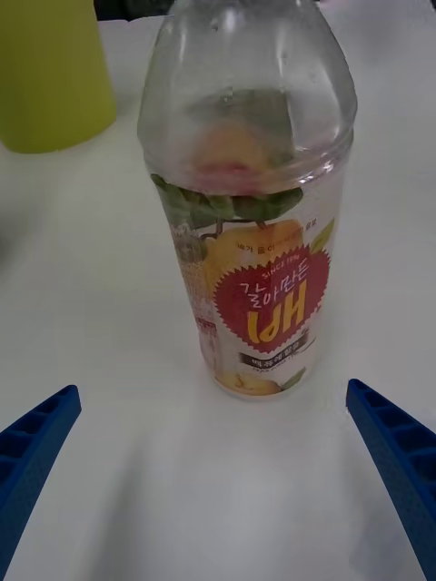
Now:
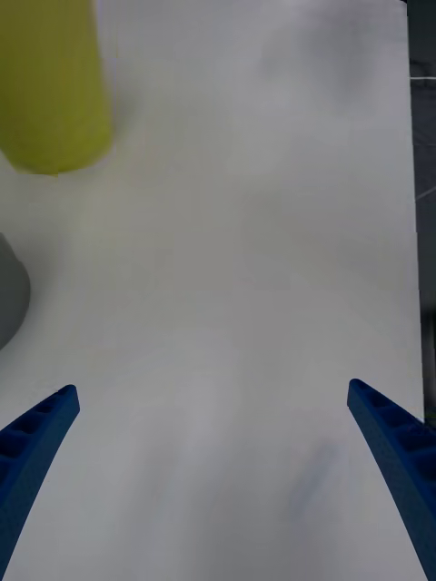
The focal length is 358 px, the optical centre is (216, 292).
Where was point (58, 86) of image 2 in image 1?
[41, 27]
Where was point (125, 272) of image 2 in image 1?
[112, 224]
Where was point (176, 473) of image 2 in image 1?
[157, 477]
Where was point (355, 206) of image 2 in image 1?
[407, 135]
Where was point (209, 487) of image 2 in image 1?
[214, 504]
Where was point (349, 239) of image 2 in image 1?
[406, 165]
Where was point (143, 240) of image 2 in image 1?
[138, 192]
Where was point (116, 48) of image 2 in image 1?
[129, 60]
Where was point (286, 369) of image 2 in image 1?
[338, 315]
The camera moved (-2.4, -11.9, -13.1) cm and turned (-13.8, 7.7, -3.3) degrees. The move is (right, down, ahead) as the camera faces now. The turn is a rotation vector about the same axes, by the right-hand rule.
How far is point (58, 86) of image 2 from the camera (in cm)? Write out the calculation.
Match in image 1: (41, 27)
Lens distortion: small
With the camera's turn undone = (41, 27) rotated by (13.8, -7.7, 3.3) degrees = (-60, -194)
Shift in y = -194 - 86 = -280 px
Pixels from centre = -194 - 292 = -486 px
Depth = (focal length * move down - pixels from centre * move ahead) / shift = (358 * (-11.9) - (-486) * (-13.1)) / (-280) = (-4260.2 - 6366.6) / (-280) = -10626.8 / (-280) = 38.0 cm
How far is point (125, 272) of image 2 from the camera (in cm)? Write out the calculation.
Match in image 1: (112, 224)
Lens distortion: small
With the camera's turn undone = (112, 224) rotated by (13.8, -7.7, 3.3) degrees = (53, 113)
Shift in y = 113 - 272 = -159 px
Pixels from centre = 113 - 292 = -179 px
Depth = (focal length * move down - pixels from centre * move ahead) / shift = (358 * (-11.9) - (-179) * (-13.1)) / (-159) = (-4260.2 - 2344.9) / (-159) = -6605.1 / (-159) = 41.5 cm
